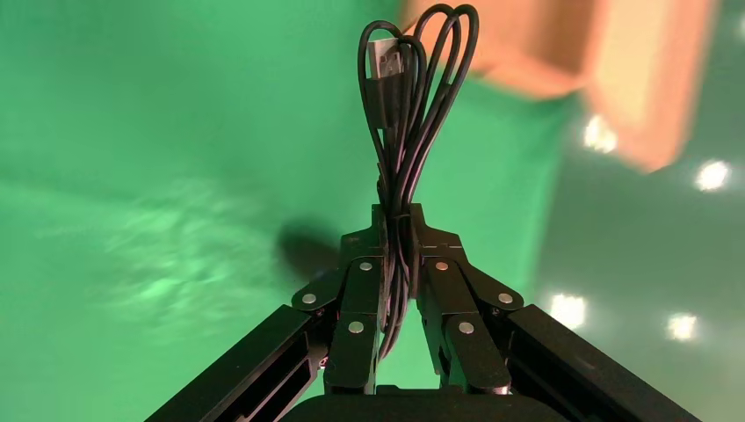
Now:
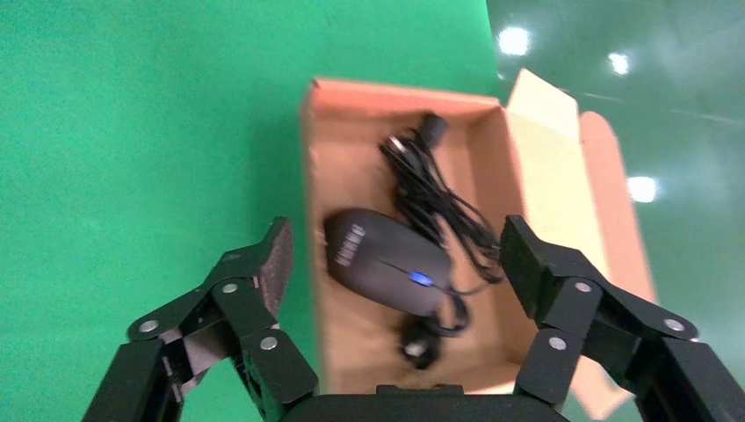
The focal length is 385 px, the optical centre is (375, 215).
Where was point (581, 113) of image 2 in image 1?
out of view
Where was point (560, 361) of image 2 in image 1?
on the gripper
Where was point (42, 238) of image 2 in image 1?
out of view
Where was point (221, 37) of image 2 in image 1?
out of view
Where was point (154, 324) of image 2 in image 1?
on the gripper
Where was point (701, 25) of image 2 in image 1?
out of view
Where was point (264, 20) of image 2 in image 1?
out of view
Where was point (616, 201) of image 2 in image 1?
[684, 34]
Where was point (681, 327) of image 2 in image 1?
on the gripper
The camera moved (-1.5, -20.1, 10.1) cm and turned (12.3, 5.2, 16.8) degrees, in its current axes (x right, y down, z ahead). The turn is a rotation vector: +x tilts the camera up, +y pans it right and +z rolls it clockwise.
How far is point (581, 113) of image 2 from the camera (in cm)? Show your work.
In image 1: out of view, so can't triangulate
Estimated depth ≈ 47.4 cm
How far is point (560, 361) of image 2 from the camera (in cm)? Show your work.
In image 1: it moves with the camera, so can't triangulate
Estimated depth ≈ 8.0 cm
